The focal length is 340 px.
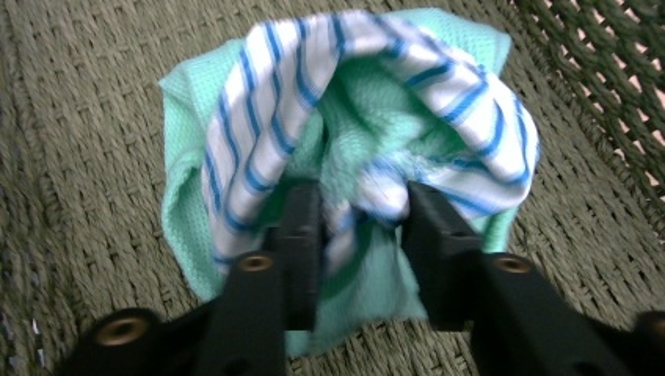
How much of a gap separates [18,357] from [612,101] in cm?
25.5

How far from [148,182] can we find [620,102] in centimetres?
21.9

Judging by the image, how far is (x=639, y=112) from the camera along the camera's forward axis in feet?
0.480

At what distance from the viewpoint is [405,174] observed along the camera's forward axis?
9.7 cm

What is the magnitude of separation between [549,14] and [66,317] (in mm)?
253

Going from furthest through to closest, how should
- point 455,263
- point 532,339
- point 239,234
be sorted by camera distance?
point 239,234 → point 455,263 → point 532,339

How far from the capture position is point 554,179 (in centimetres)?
16.5

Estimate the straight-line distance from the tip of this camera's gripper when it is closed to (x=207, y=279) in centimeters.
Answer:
6.0

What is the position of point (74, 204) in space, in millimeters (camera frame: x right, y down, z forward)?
(-120, 7, 156)

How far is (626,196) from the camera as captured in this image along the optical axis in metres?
0.163

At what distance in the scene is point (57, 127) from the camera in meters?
0.165

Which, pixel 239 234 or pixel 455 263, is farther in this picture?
pixel 239 234

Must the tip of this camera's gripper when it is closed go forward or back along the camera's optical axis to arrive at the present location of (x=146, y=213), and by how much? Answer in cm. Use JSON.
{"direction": "forward", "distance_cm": 4.2}

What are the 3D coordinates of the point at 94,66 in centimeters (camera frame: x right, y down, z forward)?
(-12.2, -6.3, 17.4)

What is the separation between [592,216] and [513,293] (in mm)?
137

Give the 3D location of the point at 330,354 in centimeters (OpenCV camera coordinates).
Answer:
(-0.1, 7.1, 14.5)

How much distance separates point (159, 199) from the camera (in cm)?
15.7

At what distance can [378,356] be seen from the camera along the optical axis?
0.481 feet

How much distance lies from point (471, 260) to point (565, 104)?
0.147 metres

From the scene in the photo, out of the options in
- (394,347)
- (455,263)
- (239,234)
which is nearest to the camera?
(455,263)

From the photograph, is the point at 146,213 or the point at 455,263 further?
the point at 146,213

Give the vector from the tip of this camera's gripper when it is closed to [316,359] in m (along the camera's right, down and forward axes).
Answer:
(-0.017, 0.066, 0.031)

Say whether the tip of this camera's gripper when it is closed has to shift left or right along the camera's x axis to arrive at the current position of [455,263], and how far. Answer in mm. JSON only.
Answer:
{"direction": "right", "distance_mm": 17}

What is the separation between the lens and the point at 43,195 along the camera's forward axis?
6.06 inches

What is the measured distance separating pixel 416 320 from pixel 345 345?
0.033 m

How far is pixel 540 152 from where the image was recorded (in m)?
0.168

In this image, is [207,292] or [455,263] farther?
[207,292]
